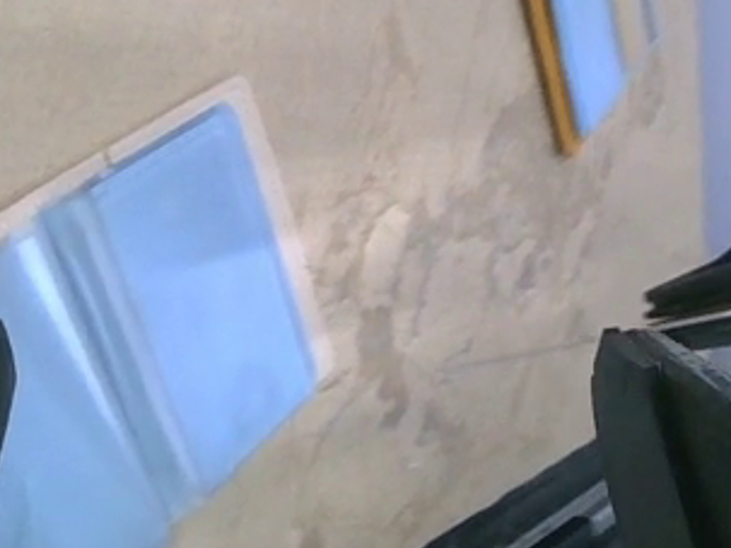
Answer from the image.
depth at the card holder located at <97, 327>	27 cm.
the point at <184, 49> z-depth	30 cm.
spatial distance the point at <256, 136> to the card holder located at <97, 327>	8 cm.
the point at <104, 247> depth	26 cm.
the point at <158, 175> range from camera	27 cm.
